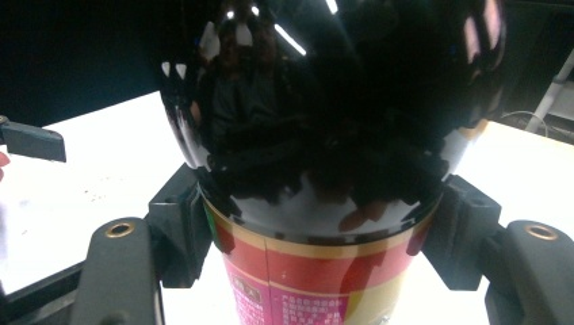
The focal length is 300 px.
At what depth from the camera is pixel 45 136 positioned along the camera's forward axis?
0.711 feet

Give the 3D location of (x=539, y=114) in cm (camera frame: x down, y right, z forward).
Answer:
(-20.8, 110.0, 126.9)

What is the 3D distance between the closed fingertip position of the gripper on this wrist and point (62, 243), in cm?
21.9

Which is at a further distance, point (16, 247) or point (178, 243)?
point (16, 247)

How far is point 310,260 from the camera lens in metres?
0.066

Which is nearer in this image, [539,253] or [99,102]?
[539,253]

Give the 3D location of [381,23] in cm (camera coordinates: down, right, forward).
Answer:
(-2.1, 1.4, 4.4)

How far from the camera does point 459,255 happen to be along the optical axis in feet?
0.253

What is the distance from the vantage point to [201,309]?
18.1 centimetres

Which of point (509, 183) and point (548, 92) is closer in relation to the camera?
point (509, 183)

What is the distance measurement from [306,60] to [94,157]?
33.9cm

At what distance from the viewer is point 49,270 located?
20.5cm

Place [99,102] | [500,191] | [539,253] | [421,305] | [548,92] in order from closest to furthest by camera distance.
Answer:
[539,253] < [421,305] < [500,191] < [99,102] < [548,92]

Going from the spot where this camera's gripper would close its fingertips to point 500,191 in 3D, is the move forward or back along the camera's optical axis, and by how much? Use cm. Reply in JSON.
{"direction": "forward", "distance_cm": 14.9}

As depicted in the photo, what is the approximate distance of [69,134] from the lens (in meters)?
0.349

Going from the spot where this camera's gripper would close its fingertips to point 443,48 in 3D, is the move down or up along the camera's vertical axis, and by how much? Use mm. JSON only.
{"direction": "up", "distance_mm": 25}

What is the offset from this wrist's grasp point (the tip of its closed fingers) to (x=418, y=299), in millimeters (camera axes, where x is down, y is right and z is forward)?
(80, 75, 72)

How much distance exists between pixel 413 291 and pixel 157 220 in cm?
17.5

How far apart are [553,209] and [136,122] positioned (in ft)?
1.449

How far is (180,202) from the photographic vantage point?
7.3 cm

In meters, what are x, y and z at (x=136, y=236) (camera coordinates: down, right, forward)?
(0.016, -0.033, 0.065)

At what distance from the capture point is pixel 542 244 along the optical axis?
62 mm

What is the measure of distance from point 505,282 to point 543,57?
162.6cm

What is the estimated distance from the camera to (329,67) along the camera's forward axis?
45mm

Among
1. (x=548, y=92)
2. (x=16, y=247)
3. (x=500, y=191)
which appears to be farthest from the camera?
(x=548, y=92)

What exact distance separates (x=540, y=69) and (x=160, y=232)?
1681 mm
